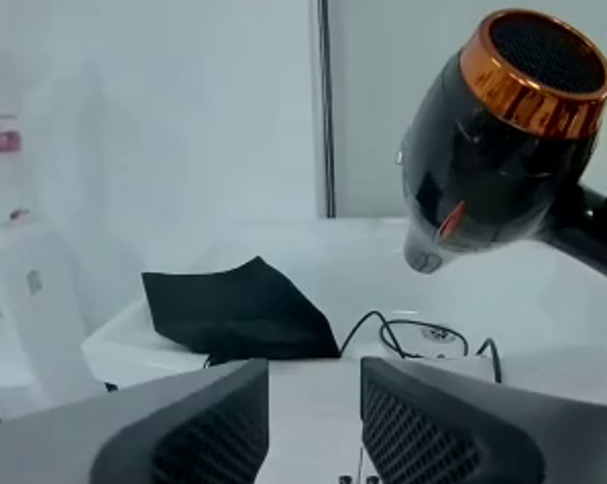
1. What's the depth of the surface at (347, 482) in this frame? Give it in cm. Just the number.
37.7
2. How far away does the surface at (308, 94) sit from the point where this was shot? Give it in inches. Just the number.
26.5
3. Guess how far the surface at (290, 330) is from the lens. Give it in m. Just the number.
0.396
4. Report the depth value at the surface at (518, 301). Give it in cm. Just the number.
60.2
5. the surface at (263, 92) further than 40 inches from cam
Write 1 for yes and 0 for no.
0
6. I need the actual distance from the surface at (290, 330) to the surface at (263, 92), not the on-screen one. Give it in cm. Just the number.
56.9
